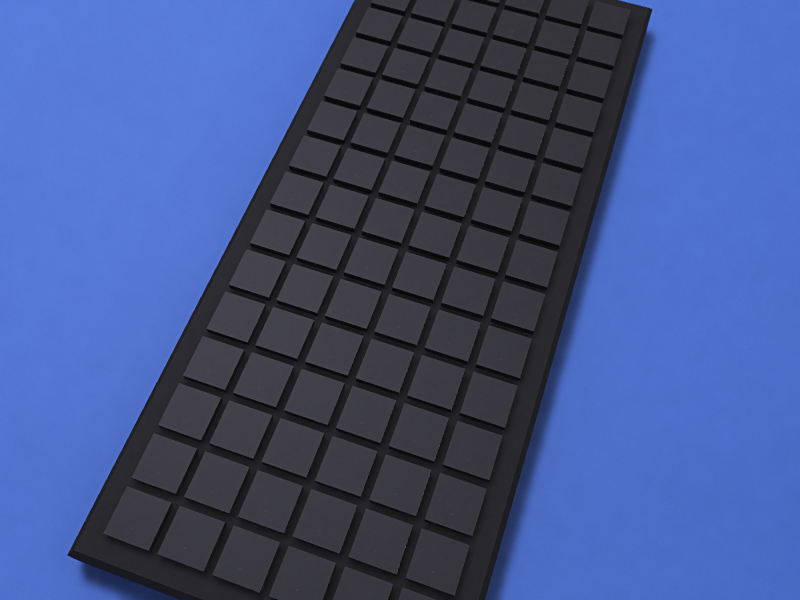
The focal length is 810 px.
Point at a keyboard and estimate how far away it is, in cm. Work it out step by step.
Location: (380, 315)
Endpoints: (225, 250), (556, 344)
Apparent size = sqrt((556 - 225)^2 + (344 - 250)^2) = 344 px
Real size ≈ 12.8 cm
Distance from the camera = focal length * real size / apparent size = 810 * 12.8 / 344 = 30.1 cm
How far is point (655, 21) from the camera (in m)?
0.384
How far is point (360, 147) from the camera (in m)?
0.330
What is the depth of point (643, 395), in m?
0.299
